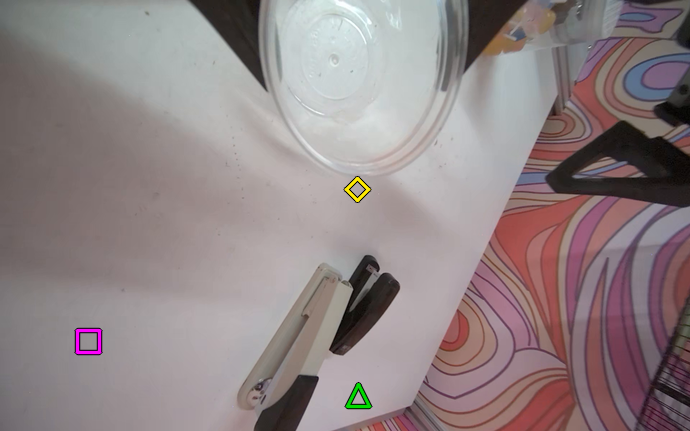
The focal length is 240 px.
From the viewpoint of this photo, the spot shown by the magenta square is 0.16 m away.
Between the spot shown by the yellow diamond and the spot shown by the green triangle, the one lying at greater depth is the spot shown by the green triangle.
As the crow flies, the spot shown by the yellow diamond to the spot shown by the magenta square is 0.23 m.
